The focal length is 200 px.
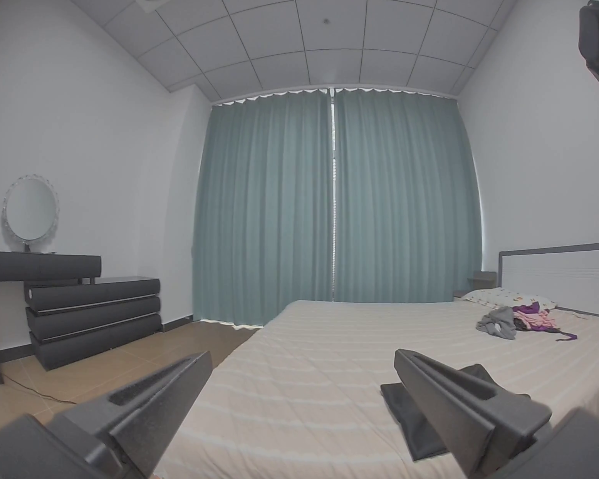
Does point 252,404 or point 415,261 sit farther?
point 415,261

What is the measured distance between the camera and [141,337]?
137.2 centimetres

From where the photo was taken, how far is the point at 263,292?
6.713 feet

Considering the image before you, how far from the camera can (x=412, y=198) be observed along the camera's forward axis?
1.900m

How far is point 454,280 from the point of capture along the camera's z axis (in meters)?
1.759

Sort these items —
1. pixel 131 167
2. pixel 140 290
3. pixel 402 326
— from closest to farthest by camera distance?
pixel 402 326 < pixel 140 290 < pixel 131 167

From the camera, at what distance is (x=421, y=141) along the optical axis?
195.2 cm

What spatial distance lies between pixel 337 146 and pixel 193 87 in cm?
193.3

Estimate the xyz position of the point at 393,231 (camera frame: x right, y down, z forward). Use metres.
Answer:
(0.945, -0.094, 1.898)

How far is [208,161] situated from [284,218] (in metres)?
1.265

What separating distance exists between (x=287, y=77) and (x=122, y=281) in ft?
9.011

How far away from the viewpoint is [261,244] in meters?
2.103

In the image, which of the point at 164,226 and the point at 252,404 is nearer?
the point at 252,404

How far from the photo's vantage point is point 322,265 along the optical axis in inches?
77.61

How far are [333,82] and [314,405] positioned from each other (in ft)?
9.613

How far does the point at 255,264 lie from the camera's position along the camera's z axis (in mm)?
2091

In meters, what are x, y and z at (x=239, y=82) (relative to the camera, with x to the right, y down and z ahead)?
(-0.736, -1.962, 2.087)

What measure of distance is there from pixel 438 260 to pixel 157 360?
261.3 centimetres

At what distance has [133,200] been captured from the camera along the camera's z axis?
5.593ft

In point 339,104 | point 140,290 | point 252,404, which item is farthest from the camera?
point 339,104

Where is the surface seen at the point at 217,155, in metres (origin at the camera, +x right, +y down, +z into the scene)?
(-1.007, -1.055, 2.309)

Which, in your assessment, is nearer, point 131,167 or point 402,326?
point 402,326

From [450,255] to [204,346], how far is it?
2.527 meters
